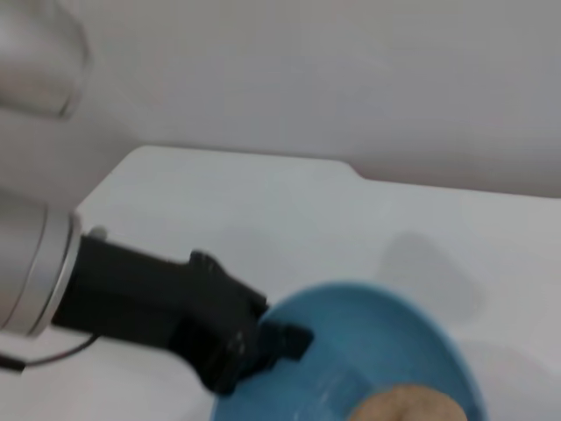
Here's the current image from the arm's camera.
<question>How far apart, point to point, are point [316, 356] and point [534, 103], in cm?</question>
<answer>25.8</answer>
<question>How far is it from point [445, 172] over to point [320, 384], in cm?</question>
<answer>25.6</answer>
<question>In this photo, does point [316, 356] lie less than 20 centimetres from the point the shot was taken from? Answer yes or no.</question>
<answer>No</answer>
